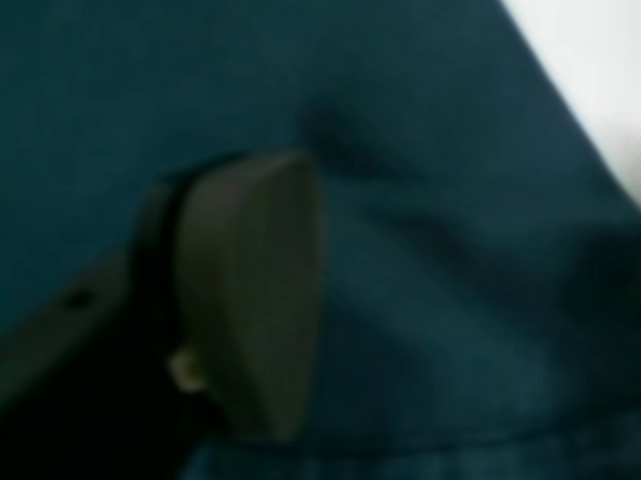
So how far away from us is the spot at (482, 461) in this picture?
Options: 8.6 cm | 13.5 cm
13.5 cm

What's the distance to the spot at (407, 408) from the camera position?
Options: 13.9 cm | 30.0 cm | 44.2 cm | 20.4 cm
13.9 cm

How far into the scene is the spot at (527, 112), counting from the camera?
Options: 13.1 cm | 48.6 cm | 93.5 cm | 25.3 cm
13.1 cm

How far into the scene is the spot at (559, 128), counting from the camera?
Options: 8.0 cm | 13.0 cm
13.0 cm

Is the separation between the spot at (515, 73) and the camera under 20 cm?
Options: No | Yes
Yes

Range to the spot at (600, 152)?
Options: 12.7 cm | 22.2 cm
12.7 cm

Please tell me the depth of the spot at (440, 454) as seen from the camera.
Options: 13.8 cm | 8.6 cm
13.8 cm

